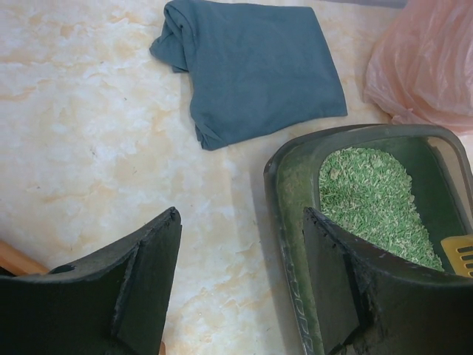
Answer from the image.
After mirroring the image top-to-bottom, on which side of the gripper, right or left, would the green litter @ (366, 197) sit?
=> right
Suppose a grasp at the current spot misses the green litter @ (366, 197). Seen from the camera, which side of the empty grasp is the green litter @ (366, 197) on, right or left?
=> right
